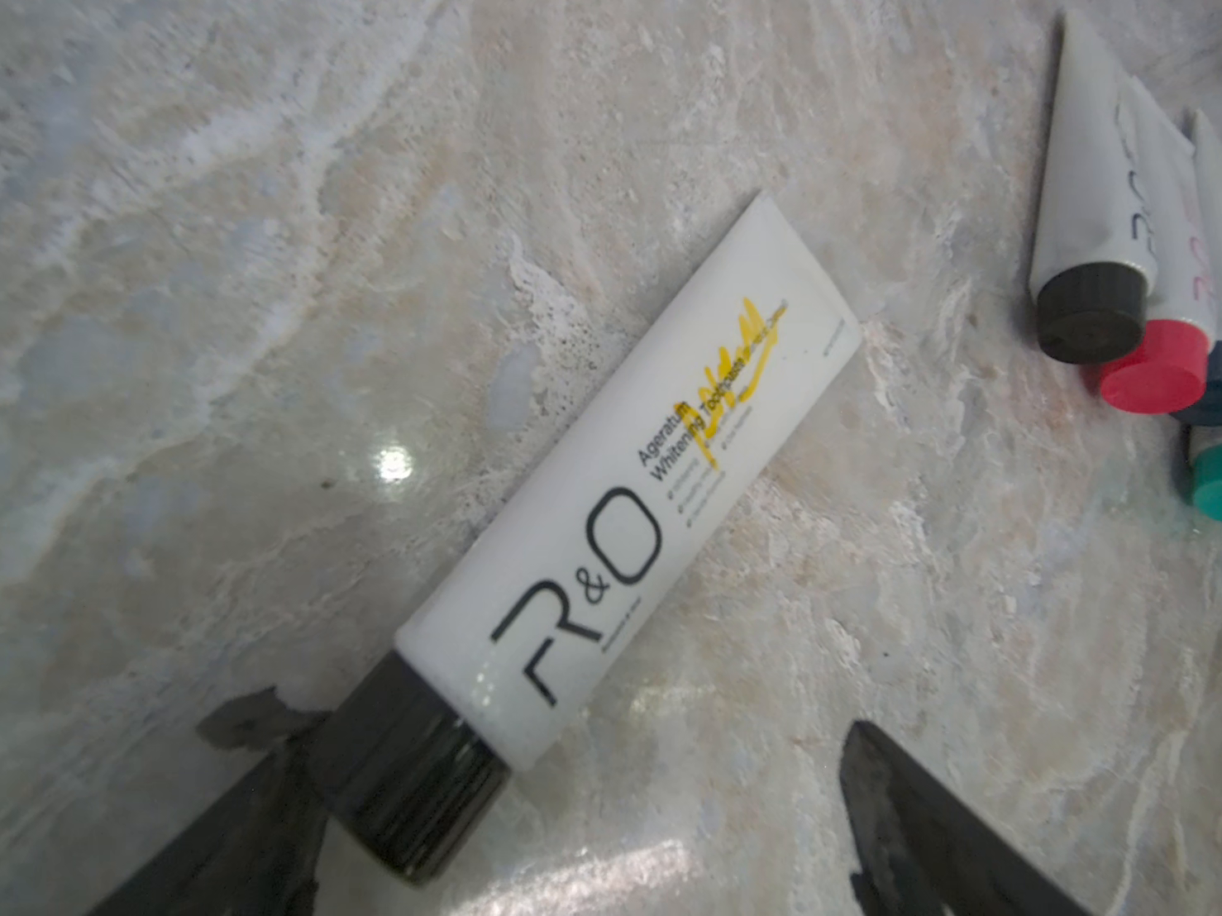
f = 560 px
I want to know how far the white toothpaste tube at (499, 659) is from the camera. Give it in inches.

about 4.1 inches

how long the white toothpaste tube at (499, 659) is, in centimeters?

about 15.9 centimeters

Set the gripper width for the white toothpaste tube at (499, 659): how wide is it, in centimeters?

about 3.9 centimeters

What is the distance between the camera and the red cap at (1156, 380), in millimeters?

about 193 millimeters

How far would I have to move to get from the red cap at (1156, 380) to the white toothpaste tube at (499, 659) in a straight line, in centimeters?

about 23.8 centimeters

